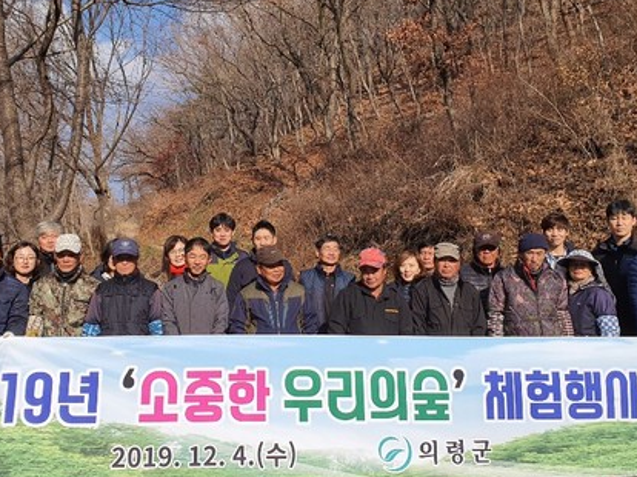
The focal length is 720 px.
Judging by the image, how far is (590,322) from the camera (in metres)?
5.62

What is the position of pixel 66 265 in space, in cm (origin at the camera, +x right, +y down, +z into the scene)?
(-198, 21, 554)

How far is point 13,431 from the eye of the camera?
15.6ft

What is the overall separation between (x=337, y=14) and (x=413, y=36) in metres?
4.80

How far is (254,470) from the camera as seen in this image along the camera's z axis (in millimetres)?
4865

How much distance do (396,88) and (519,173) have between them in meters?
20.2

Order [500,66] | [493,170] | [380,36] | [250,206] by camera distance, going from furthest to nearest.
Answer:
[380,36], [250,206], [500,66], [493,170]

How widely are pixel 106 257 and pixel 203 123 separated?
134 feet

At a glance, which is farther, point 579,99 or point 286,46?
point 286,46

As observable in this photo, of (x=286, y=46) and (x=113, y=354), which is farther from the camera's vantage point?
(x=286, y=46)

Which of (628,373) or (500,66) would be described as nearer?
(628,373)

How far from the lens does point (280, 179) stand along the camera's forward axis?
98.3ft

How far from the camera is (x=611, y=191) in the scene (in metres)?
12.5

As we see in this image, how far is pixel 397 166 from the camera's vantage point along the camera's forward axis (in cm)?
1750

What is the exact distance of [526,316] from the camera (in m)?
5.59

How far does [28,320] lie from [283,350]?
6.72 feet

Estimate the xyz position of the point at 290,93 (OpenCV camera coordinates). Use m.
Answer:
(-1.55, -7.86, 38.50)

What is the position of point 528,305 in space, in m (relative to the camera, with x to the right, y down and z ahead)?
(1.60, 0.51, 5.60)

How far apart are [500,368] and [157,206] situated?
3796cm

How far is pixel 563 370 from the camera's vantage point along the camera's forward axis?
5.24 m

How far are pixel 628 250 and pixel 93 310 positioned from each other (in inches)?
170

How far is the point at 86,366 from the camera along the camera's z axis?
487 cm

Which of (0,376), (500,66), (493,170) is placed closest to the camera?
(0,376)
